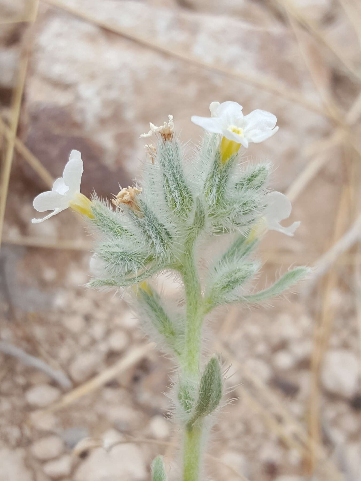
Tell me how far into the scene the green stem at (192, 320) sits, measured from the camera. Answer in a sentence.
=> The distance from the camera to the green stem at (192, 320) is 6.6 centimetres.
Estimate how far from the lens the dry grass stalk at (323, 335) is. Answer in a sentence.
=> The camera sees the dry grass stalk at (323, 335) at a depth of 10.6 centimetres.
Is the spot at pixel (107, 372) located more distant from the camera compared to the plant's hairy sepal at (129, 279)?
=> yes
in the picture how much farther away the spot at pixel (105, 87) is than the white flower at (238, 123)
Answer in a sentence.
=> Behind the white flower at (238, 123), at a greater camera distance, sits the spot at pixel (105, 87), by 5.1 centimetres.
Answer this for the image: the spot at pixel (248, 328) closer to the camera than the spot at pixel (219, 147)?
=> no
